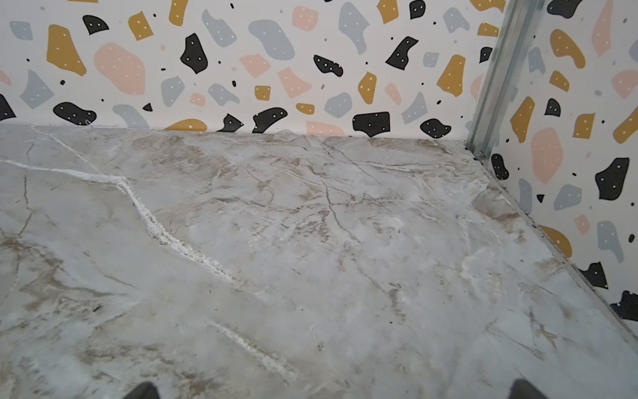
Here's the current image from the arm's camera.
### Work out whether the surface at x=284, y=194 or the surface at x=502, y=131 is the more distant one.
The surface at x=502, y=131.

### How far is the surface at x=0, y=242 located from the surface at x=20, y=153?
Approx. 14.4 cm.

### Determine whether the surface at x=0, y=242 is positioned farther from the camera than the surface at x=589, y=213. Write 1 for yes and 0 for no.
0

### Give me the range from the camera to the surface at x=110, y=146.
Approx. 40.9 cm.

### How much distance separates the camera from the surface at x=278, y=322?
Approx. 24.4 cm.

